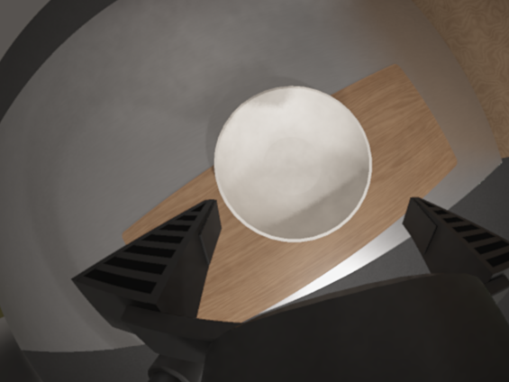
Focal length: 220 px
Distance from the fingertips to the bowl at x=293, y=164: 18.0 cm.
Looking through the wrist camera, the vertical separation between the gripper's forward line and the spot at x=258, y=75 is 7.1 cm up.
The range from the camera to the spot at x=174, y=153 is 28.1 cm.
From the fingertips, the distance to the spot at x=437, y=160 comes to 30.6 cm.
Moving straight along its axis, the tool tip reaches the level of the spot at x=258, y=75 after 24.7 cm.
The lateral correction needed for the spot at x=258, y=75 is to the left.
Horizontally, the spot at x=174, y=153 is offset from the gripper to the left.
